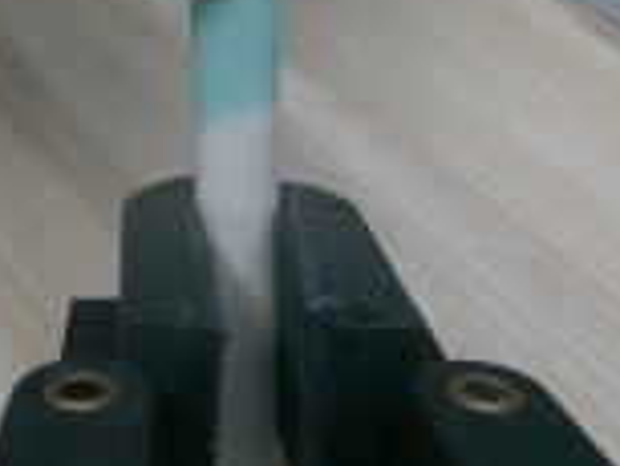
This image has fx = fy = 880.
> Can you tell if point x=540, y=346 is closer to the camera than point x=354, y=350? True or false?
False
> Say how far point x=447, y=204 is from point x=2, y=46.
Looks like 9.6 cm.
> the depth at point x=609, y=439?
Around 13.4 cm.
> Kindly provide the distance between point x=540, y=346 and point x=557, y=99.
About 5.0 cm apart.
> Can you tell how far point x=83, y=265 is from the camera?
14.7 cm, roughly.
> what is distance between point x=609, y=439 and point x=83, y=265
About 8.5 cm apart.
